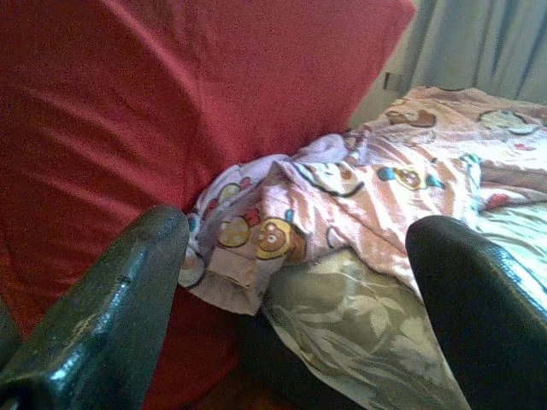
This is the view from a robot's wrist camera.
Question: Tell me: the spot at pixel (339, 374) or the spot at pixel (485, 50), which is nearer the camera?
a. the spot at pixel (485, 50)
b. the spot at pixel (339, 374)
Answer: b

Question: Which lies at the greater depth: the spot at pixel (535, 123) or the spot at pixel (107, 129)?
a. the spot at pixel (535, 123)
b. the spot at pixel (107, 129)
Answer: a

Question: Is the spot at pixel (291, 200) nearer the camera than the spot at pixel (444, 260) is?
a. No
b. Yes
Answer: a

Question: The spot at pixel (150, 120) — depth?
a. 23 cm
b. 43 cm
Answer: b

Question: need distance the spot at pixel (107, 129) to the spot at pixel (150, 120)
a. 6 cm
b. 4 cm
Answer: a

